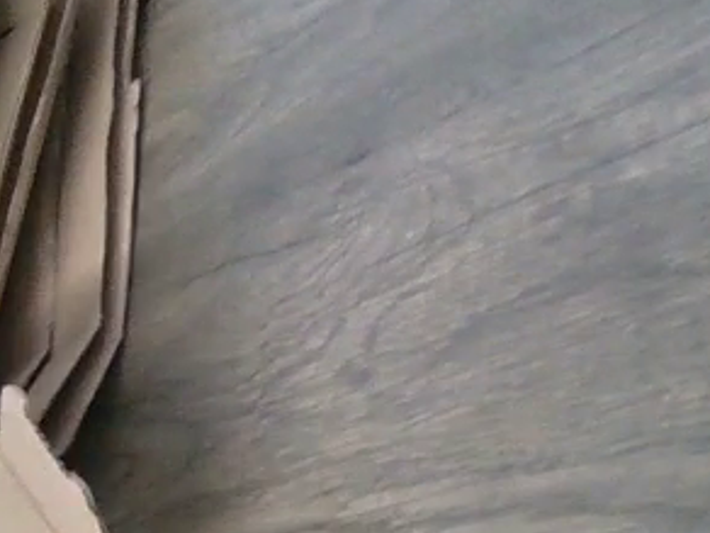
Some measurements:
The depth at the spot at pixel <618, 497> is 21.8cm.
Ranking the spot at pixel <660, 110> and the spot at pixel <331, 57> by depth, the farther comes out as the spot at pixel <331, 57>.
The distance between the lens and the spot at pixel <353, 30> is 35.9cm.
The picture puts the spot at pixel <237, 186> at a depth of 36.8cm.
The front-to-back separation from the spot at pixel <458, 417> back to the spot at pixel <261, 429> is 4.9cm.
